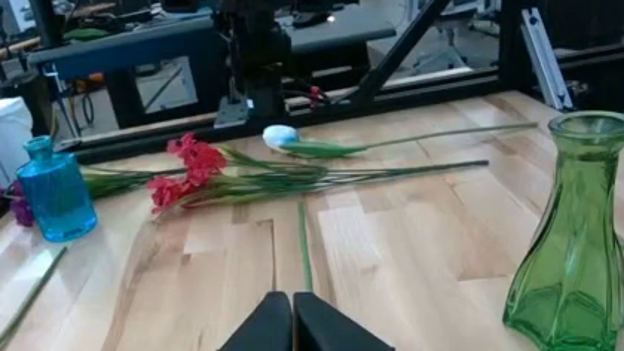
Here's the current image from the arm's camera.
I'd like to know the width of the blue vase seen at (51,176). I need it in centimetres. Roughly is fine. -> 6cm
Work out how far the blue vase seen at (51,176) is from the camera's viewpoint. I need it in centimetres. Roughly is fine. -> 51cm
